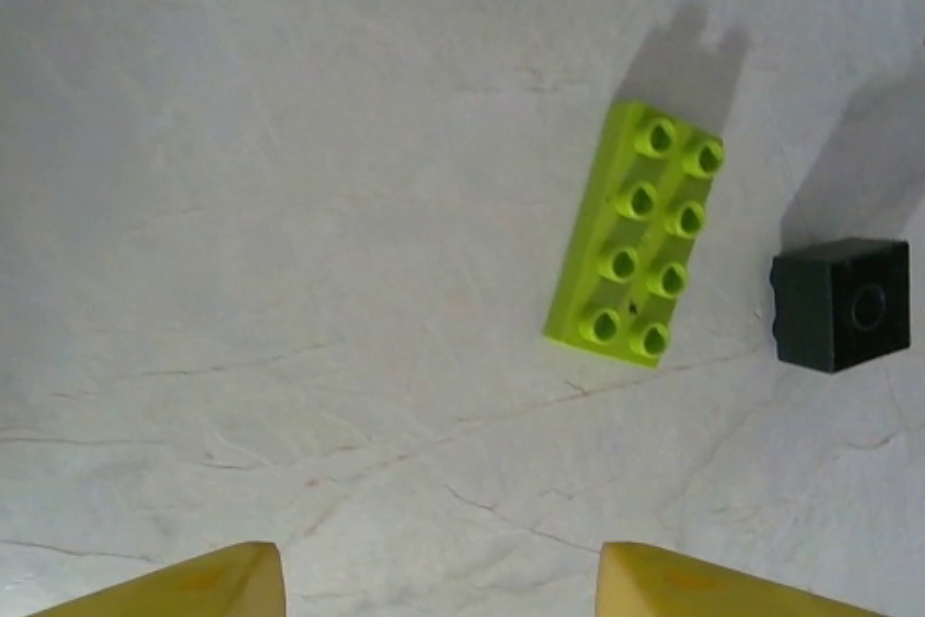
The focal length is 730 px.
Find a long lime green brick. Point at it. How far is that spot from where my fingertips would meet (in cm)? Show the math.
Where the fingertips would meet: at (439, 583), depth ≈ 9.3 cm
Long lime green brick: at (623, 281), depth ≈ 17.9 cm
Forward = object depth − fingertip depth = 17.9 − 9.3 = 8.6 cm
Right of the fingertips ≈ 4.6 cm
Down from the fingertips ≈ -4.1 cm
Distance = √(forward² + right² + down²) = √(8.6² + 4.6² + (-4.1)²) = 10.6 cm
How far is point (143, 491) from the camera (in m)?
0.158
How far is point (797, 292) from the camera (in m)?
0.206
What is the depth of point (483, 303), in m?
0.182
